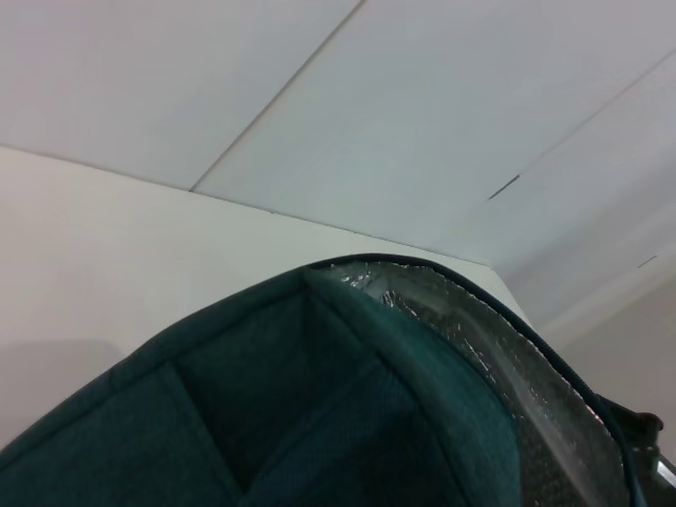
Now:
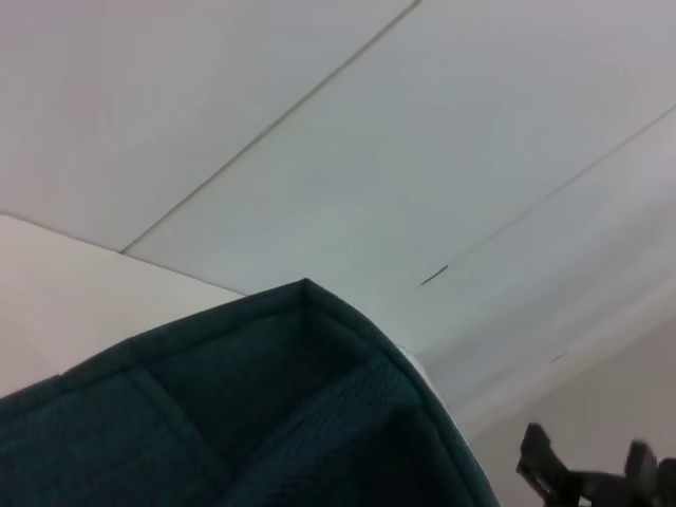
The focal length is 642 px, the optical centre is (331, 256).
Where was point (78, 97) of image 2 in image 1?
[130, 46]
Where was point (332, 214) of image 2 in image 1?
[388, 136]
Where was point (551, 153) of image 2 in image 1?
[620, 48]
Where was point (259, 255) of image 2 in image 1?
[320, 182]
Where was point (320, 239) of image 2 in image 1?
[379, 161]
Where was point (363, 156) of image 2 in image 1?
[415, 73]
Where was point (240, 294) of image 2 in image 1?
[307, 221]
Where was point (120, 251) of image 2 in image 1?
[189, 189]
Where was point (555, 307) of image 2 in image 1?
[638, 210]
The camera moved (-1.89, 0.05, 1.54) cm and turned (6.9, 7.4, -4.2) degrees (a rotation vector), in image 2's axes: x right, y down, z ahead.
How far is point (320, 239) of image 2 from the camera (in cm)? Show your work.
Same point in image 1: (379, 161)
Lens distortion: small
Without the rotation = (379, 161) rotated by (-6.9, -7.4, 4.2) degrees = (300, 240)
Shift in x = 300 - 320 = -20 px
Pixels from centre = 300 - 331 = -31 px
Depth = (focal length * move right - pixels from centre * move ahead) / shift = (642 * (-1.89) - (-31) * 1.54) / (-20) = (-1213.38 - (-47.74)) / (-20) = -1165.64 / (-20) = 58.3 cm
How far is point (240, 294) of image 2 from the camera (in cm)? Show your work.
Same point in image 1: (307, 221)
Lens distortion: small
Without the rotation = (307, 221) rotated by (-6.9, -7.4, 4.2) degrees = (223, 294)
Shift in x = 223 - 240 = -17 px
Pixels from centre = 223 - 331 = -108 px
Depth = (focal length * move right - pixels from centre * move ahead) / shift = (642 * (-1.89) - (-108) * 1.54) / (-17) = (-1213.38 - (-166.32)) / (-17) = -1047.06 / (-17) = 61.6 cm
